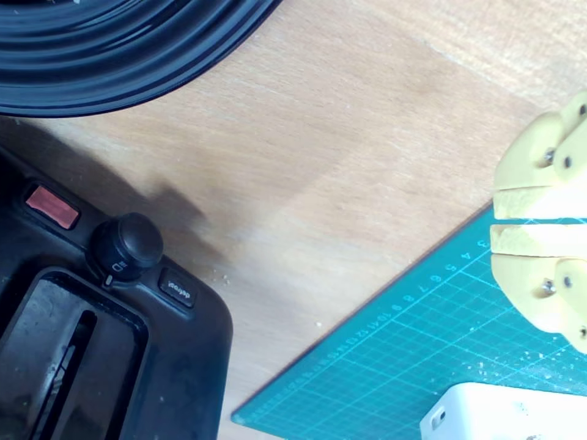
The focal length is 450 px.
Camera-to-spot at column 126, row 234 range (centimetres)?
24.1 cm.
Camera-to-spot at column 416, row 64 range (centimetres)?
23.4 cm.
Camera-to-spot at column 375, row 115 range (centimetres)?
25.4 cm.
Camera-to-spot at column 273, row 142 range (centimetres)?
26.8 cm.
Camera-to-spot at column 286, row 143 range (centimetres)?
26.8 cm.
